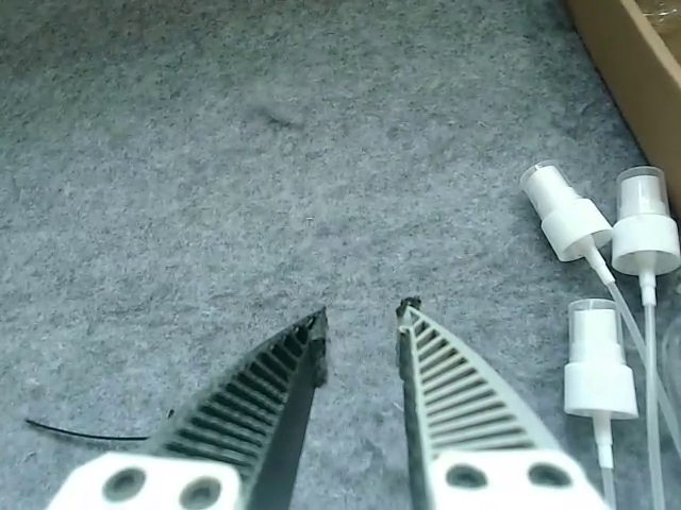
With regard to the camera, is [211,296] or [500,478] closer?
[500,478]

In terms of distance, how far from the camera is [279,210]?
245 millimetres

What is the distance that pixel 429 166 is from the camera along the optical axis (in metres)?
0.24

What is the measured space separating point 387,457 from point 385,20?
0.24 m

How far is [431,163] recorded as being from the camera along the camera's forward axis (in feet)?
0.79

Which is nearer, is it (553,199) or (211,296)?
(553,199)

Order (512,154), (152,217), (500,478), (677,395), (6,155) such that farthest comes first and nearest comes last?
(6,155) → (152,217) → (512,154) → (677,395) → (500,478)

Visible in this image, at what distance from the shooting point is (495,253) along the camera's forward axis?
0.21 metres

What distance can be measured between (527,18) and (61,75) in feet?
0.97

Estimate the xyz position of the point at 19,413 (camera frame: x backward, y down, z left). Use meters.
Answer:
(-0.228, 0.076, 0.152)

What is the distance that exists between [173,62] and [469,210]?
0.21 m

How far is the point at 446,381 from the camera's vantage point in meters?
0.10

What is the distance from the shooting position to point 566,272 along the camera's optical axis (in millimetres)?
205

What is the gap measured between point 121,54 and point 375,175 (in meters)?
0.20

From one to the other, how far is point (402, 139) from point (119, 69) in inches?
7.70

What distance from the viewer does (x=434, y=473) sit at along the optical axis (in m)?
0.08

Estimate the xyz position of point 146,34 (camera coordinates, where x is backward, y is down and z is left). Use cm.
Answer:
(-32.1, -14.6, 12.9)

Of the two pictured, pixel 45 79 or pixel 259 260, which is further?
pixel 45 79

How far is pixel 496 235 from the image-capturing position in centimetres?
21.8

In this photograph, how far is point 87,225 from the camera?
0.27m

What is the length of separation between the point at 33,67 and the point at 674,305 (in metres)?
0.40

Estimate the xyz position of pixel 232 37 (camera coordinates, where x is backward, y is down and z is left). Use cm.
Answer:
(-30.4, -13.6, 6.8)

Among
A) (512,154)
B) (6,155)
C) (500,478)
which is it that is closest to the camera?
(500,478)
